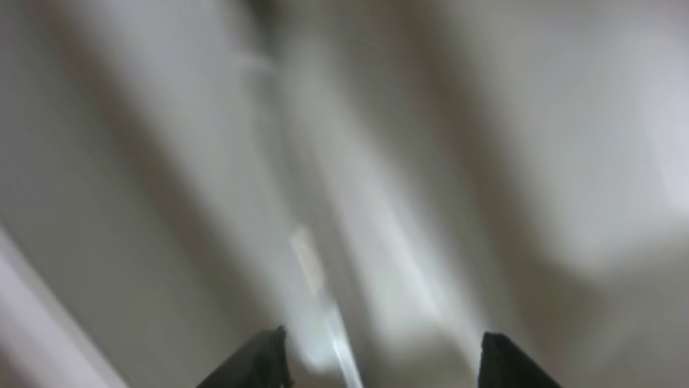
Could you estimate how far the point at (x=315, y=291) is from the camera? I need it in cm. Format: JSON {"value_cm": 18.5}
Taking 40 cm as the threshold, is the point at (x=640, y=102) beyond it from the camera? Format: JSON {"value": false}
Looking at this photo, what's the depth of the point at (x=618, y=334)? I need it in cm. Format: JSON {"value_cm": 18.4}
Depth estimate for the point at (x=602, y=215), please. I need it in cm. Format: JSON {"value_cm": 17.0}
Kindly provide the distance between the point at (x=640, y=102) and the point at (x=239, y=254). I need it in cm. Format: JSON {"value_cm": 15.3}
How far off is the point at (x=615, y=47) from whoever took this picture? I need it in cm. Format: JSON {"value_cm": 14.9}
